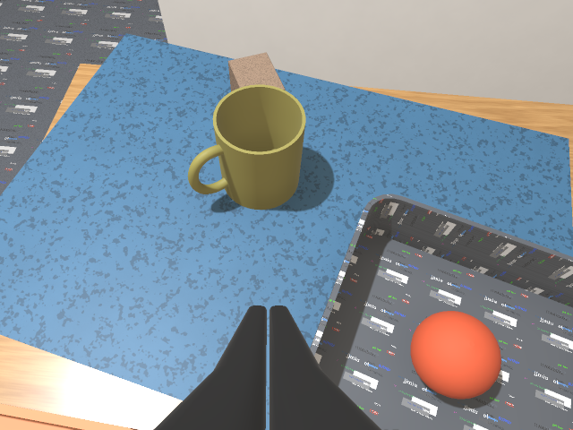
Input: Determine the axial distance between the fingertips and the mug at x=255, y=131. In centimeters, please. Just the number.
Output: 32.3
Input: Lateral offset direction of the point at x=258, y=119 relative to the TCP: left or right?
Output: left
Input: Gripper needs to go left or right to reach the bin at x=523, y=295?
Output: right
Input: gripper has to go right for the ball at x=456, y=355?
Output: yes
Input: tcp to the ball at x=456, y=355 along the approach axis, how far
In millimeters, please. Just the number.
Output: 128
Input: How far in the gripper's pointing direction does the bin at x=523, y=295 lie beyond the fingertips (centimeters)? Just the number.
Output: 22.1
